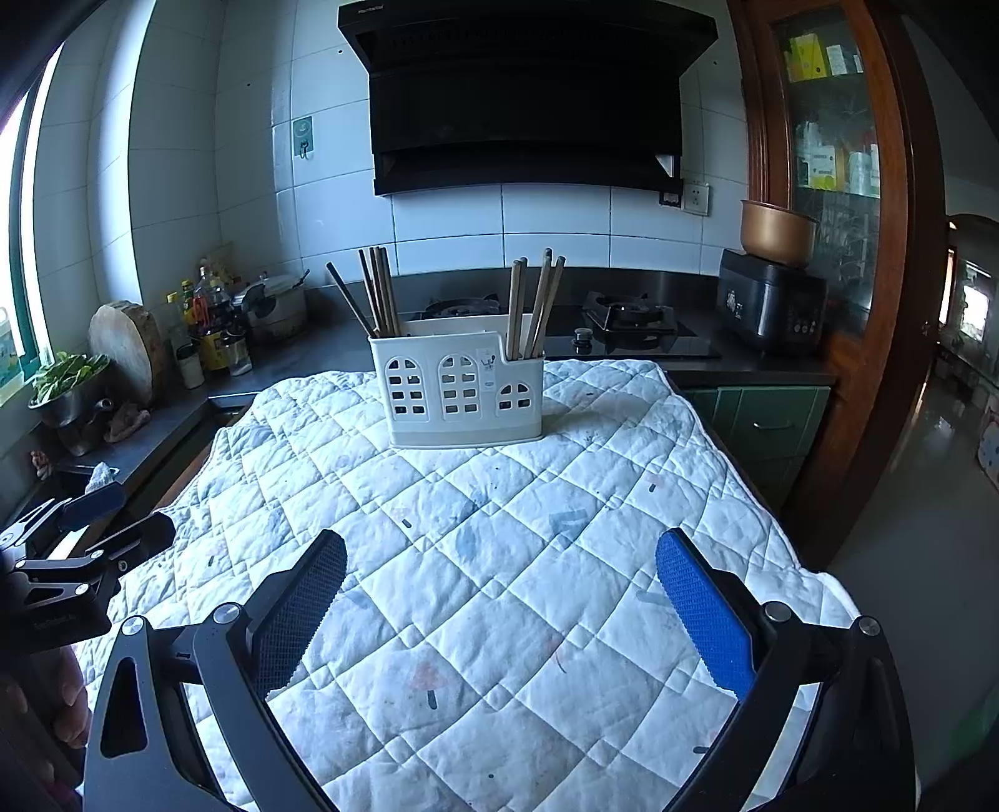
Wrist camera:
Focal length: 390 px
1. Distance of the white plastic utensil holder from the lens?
43.0cm
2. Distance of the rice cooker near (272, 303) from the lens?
90.0cm
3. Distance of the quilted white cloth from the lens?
24.1cm
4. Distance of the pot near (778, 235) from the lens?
65.2cm
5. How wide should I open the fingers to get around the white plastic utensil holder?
18.7cm
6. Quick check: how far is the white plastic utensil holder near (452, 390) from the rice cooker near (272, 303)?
80.2cm
